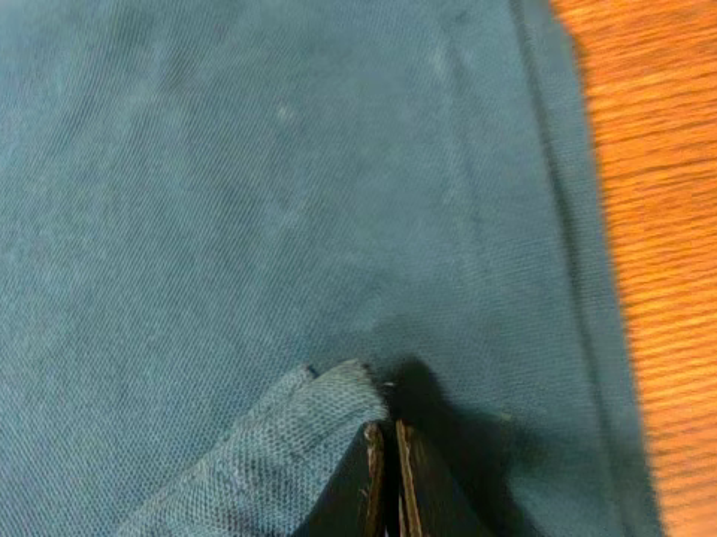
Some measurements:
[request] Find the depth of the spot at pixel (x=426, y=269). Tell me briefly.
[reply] I'd estimate 113 mm.
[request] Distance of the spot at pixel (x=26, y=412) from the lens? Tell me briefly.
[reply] Looks like 130 mm.
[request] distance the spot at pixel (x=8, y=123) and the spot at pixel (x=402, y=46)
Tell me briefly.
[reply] The distance is about 122 mm.
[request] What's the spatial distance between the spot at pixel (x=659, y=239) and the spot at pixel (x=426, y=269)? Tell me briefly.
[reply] Roughly 53 mm.
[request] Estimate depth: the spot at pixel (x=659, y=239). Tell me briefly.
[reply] Close to 104 mm.
